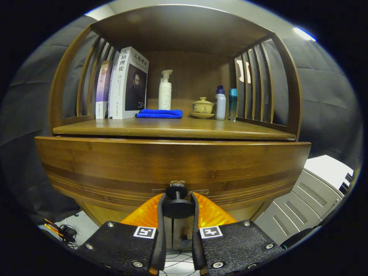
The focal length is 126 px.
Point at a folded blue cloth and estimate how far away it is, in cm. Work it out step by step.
Position in the image: (159, 113)
Edges: (137, 114), (182, 114)
Apparent size = 182 - 137 = 45 px
True size ~ 13.8 cm
Depth = focal length * true size / apparent size = 126 * 13.8 / 45 = 38.6 cm
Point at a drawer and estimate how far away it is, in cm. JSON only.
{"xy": [175, 168], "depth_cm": 15.4}
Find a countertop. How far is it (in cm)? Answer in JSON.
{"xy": [175, 129], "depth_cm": 17.8}
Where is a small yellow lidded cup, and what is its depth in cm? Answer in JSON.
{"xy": [203, 106], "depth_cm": 38.7}
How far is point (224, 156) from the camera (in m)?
0.152
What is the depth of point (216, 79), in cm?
47.5
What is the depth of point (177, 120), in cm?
31.2
